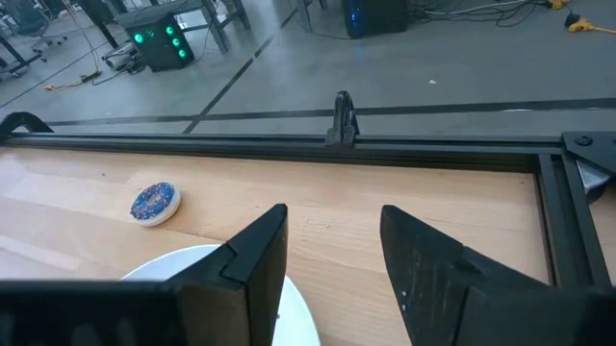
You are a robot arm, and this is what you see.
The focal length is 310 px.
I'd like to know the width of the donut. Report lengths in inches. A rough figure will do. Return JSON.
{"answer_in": 2}
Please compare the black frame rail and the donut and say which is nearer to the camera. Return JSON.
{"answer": "black frame rail"}
